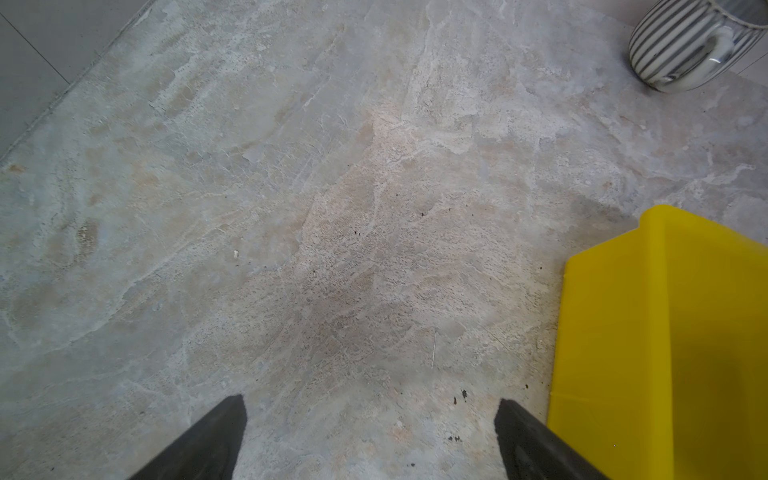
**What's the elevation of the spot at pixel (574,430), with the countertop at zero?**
around 0.020 metres

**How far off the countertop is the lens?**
around 0.191 metres

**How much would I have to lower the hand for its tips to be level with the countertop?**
around 0.086 metres

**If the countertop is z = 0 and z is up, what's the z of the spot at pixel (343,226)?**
around 0.000 metres

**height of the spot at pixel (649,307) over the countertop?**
around 0.063 metres

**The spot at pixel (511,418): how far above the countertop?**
around 0.098 metres

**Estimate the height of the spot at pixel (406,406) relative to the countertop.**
around 0.000 metres

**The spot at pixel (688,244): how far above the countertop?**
around 0.063 metres

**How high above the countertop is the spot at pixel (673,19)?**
around 0.054 metres

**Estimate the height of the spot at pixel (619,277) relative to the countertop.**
around 0.048 metres

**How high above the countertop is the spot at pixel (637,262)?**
around 0.058 metres

